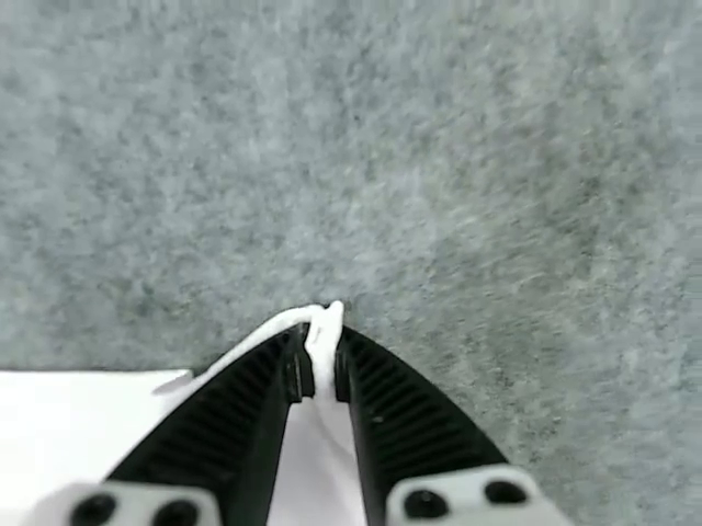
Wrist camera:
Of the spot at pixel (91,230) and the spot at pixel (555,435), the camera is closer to the spot at pixel (91,230).
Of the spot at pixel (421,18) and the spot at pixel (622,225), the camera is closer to the spot at pixel (421,18).
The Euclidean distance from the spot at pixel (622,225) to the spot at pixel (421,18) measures seven centimetres.
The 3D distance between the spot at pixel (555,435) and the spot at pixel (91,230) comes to thirteen centimetres.
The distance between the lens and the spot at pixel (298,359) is twelve centimetres.
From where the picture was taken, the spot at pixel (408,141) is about eleven centimetres away.
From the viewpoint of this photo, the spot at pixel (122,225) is eleven centimetres away.
